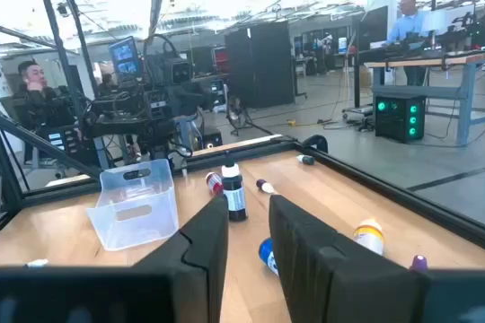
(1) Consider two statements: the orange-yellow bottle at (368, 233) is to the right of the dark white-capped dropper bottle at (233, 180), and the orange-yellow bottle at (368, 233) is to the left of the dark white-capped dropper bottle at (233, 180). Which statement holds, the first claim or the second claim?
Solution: the first claim
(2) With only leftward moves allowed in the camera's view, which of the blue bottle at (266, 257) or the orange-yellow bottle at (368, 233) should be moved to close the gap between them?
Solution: the orange-yellow bottle
